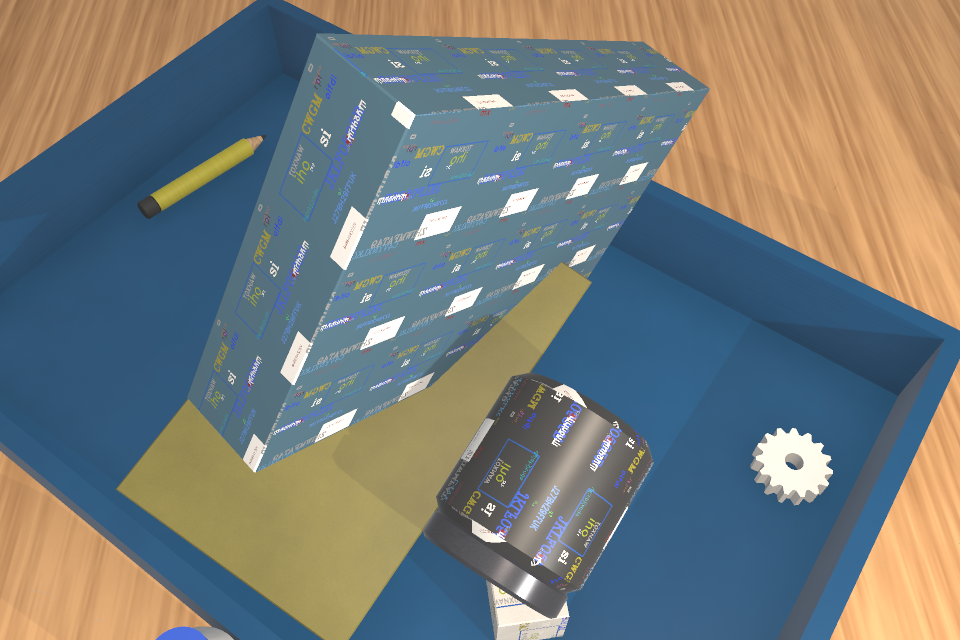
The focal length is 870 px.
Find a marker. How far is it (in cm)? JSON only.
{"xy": [198, 176], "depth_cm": 69.5}
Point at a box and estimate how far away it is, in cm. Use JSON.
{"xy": [423, 217], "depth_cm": 34.9}
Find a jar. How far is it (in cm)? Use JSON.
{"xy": [539, 491], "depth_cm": 41.3}
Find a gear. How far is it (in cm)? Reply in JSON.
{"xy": [786, 477], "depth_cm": 55.2}
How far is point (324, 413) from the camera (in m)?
0.408
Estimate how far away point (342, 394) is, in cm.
40.9
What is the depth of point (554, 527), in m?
0.412
